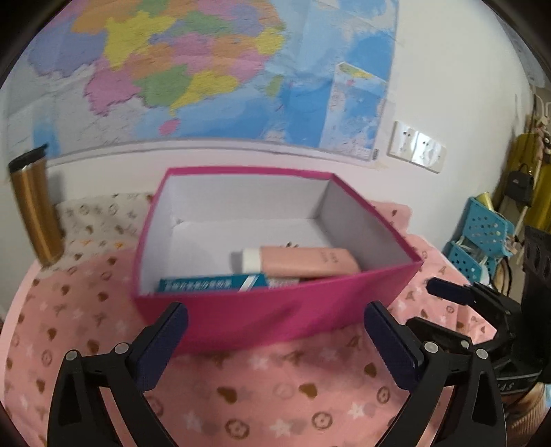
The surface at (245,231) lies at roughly 359 millimetres from the camera.
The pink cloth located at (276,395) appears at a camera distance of 165 millimetres.
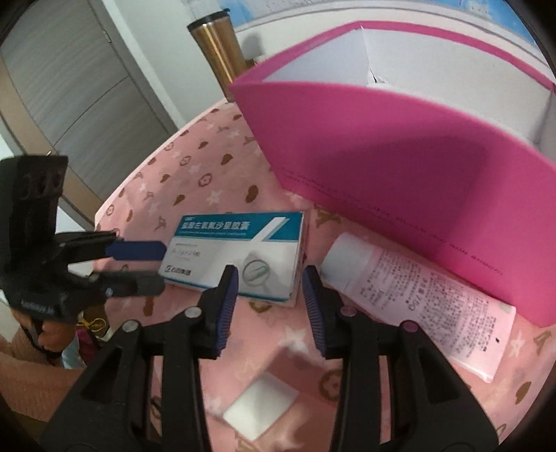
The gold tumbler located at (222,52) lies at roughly 295 millimetres from the camera.
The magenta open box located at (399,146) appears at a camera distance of 71 millimetres.
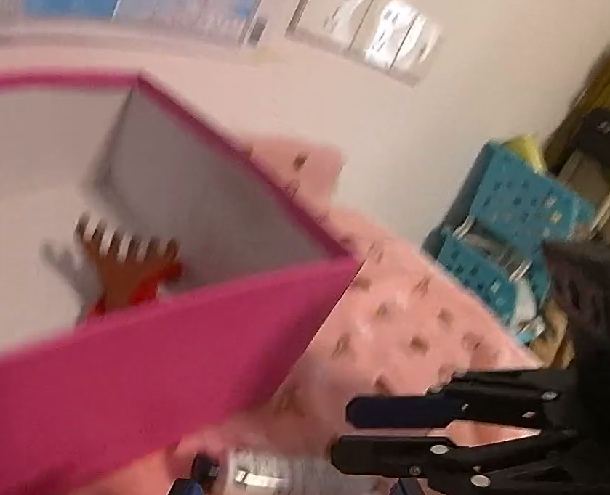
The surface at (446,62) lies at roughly 599 millimetres from the camera.
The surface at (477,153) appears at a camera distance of 845 millimetres.
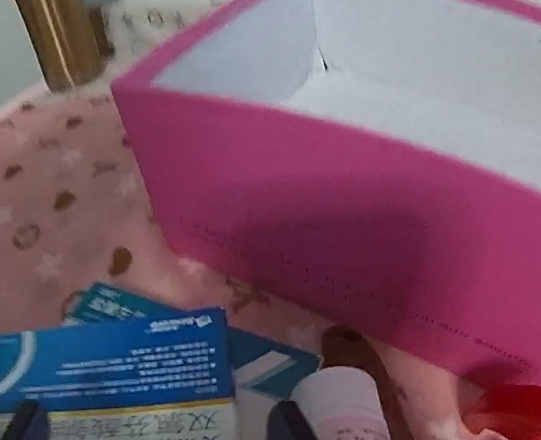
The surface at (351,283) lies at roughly 180 millimetres from the camera.
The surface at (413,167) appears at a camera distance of 129 millimetres.
